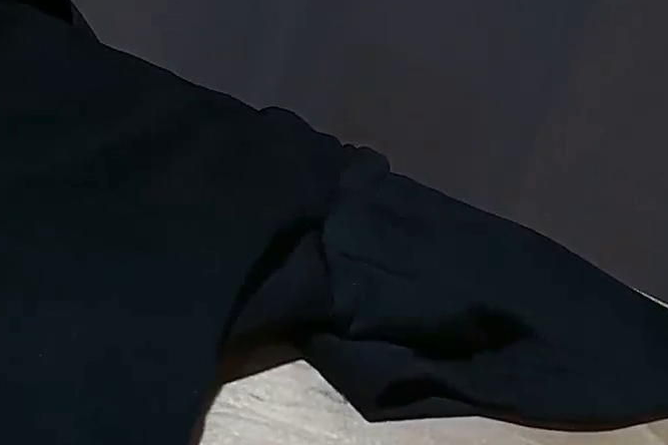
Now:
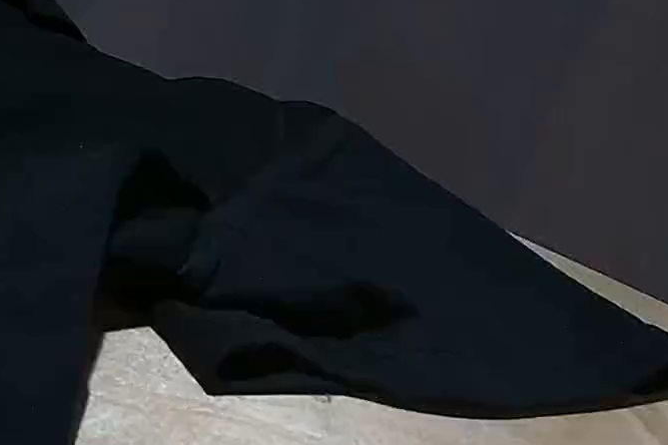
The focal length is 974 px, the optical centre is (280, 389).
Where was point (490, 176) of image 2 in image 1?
[485, 174]
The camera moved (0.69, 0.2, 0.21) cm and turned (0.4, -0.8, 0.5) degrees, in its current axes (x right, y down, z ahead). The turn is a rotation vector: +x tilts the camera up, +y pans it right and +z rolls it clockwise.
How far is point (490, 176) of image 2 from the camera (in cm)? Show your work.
Match in image 1: (485, 174)
Lens distortion: small
Without the rotation = (485, 174) rotated by (-0.4, 0.8, -0.5) degrees = (497, 179)
Parallax in x = 497 − 490 = 7 px, too small to triangulate
Depth by eye ≈ 98.1 cm
